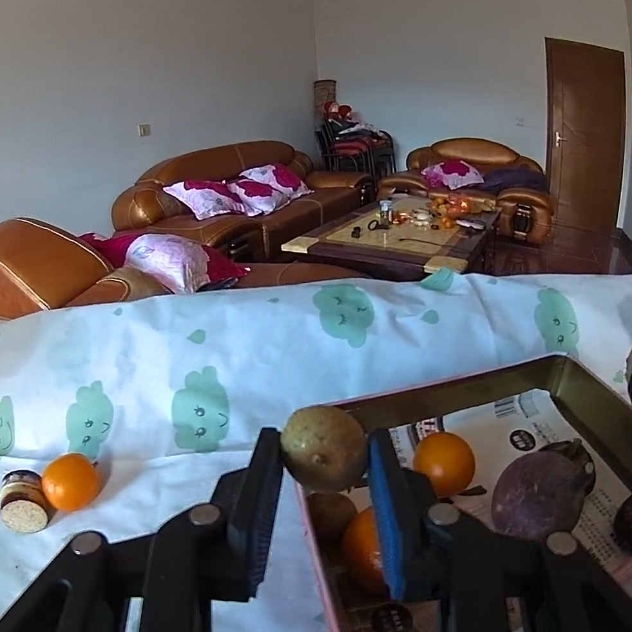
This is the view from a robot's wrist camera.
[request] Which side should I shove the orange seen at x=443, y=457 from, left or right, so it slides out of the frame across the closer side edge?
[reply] Left
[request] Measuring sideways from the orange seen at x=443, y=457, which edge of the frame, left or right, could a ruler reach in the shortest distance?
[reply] Right
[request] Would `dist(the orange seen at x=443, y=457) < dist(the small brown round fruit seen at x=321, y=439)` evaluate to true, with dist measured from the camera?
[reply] No
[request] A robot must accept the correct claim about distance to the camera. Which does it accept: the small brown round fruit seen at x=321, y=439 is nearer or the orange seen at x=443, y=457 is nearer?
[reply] The small brown round fruit is nearer
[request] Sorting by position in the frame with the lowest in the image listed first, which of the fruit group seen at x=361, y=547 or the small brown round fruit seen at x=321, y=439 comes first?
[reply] The fruit group
